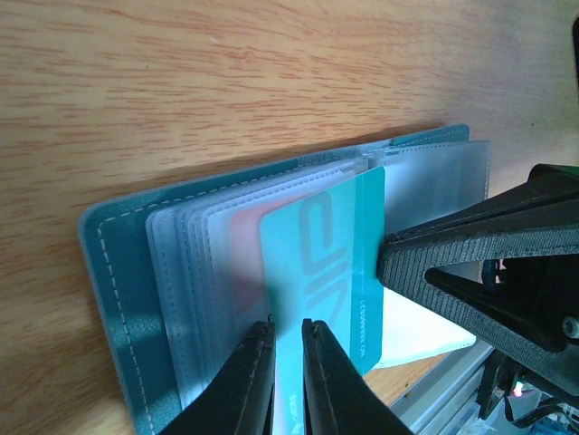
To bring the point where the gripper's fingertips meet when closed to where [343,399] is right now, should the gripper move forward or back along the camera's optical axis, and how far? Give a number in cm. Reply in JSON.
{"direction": "back", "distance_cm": 3.8}

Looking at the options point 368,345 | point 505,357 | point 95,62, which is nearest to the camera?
point 95,62

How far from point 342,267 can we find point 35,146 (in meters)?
0.086

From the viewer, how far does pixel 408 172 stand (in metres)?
0.130

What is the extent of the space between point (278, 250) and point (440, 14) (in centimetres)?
11.1

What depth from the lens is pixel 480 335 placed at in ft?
0.406

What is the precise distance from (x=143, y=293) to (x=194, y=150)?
0.112ft

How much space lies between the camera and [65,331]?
7.4cm

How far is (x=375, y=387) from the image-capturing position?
183mm

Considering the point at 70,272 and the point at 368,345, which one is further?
the point at 368,345

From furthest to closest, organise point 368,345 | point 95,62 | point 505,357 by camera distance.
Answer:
1. point 505,357
2. point 368,345
3. point 95,62

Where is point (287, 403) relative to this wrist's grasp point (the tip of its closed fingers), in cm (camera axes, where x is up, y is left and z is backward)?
(-2.5, 0.0, -1.4)

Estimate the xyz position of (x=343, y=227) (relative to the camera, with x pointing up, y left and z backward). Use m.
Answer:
(-0.004, -0.018, -0.110)

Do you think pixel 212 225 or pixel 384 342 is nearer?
pixel 212 225

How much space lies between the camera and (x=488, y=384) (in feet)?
1.043

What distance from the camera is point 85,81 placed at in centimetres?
6.5

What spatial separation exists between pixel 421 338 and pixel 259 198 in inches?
4.32

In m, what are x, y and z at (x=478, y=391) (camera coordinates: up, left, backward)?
(-0.162, -0.177, -0.323)

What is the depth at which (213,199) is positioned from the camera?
0.082m

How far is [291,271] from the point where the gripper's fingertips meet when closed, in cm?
1.8

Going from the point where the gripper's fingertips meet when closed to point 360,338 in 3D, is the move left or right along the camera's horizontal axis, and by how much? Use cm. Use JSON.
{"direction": "right", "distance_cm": 2.7}

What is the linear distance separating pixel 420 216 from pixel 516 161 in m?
0.140

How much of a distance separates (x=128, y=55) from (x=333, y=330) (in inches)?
3.85

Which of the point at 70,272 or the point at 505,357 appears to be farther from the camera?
the point at 505,357

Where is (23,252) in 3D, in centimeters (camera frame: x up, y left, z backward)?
(-0.7, 4.9, -6.6)

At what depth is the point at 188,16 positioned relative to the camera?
74 millimetres

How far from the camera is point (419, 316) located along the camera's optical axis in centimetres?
14.8
